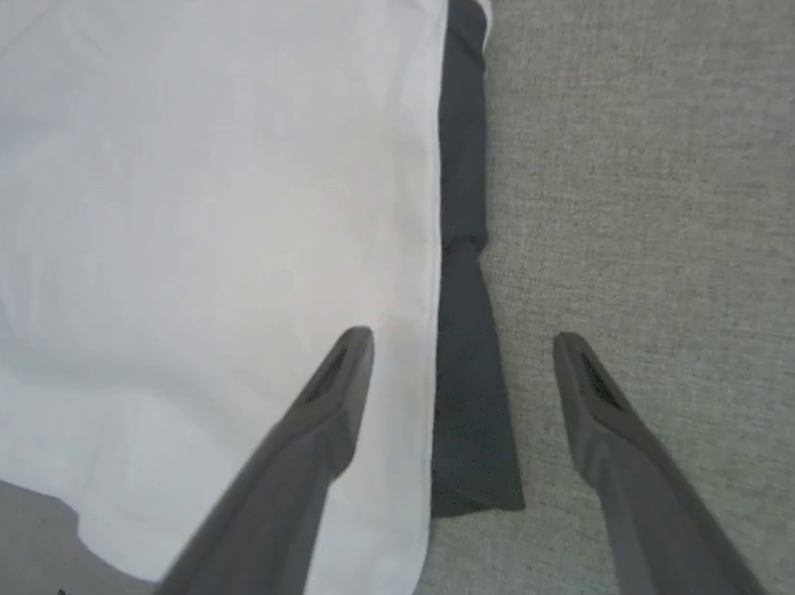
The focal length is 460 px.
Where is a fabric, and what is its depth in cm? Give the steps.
Pixel: (475, 467)
Edge pixels: (477, 1), (477, 510)
Size in pixels = 510 - 1 = 509 px
Real size ≈ 13.0 cm
Depth = focal length · real size / size in pixels = 460 · 13.0 / 509 = 11.7 cm
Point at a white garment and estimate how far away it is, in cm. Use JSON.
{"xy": [139, 150], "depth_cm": 16.0}
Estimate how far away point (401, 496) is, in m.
0.13
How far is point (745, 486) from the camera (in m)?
0.10
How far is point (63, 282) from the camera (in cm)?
16.8
